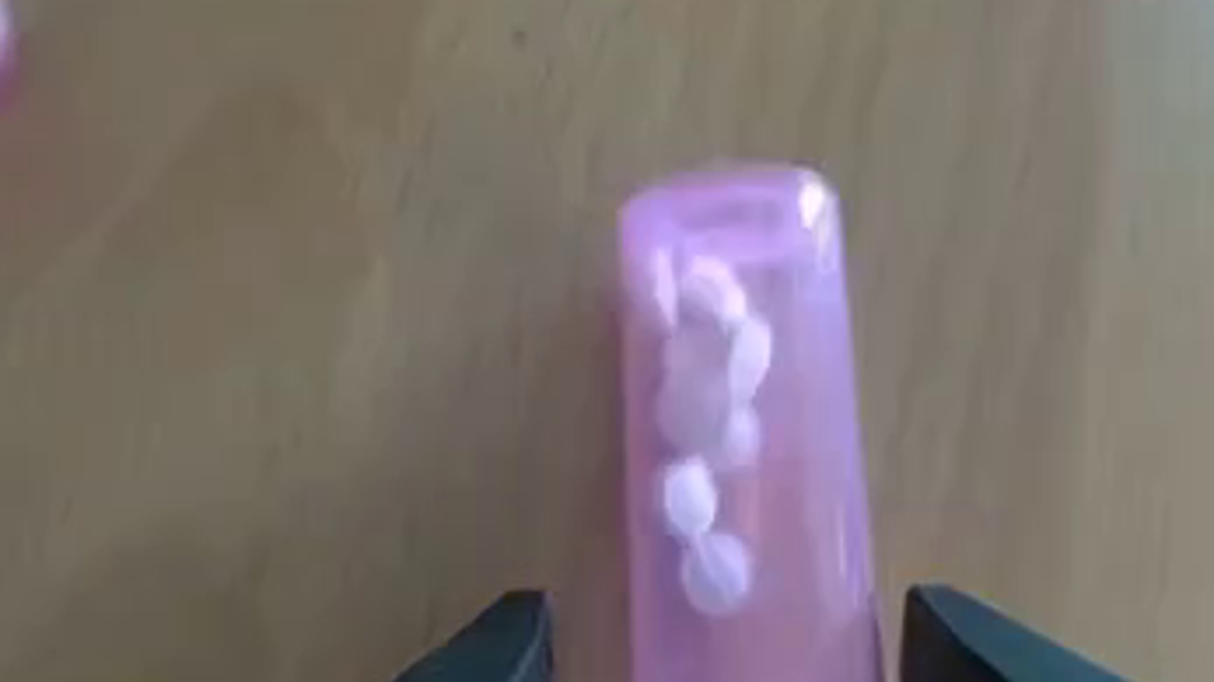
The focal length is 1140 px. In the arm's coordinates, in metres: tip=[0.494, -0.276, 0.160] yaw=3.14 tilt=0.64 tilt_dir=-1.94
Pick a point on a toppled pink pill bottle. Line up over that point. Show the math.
Toppled pink pill bottle: at (729, 491)
Going straight down, the gripper lands at: (747, 630)
Gap right in the picture ≈ -0.002 m
Gap up in the picture ≈ 0.013 m
Picture right, in the arm's axes = (cos(yaw), sin(yaw)) = (cos(3.14), sin(3.14)) = (-1.000, 0.002)
Picture up, in the arm's axes = (-sin(yaw), cos(yaw)) = (-0.002, -1.000)
Move = gap right × picture right + gap up × picture up = -0.002 × (-1.000, 0.002) + 0.013 × (-0.002, -1.000) = (0.002, -0.013) m
New position = tip + move = (0.494, -0.276) + (0.002, -0.013) = (0.496, -0.289) m
Distance to move = √(0.002² + (-0.013)²) = 0.013 m
Already lined up (within 0.02 m)? 0.013 < 0.02, so yes
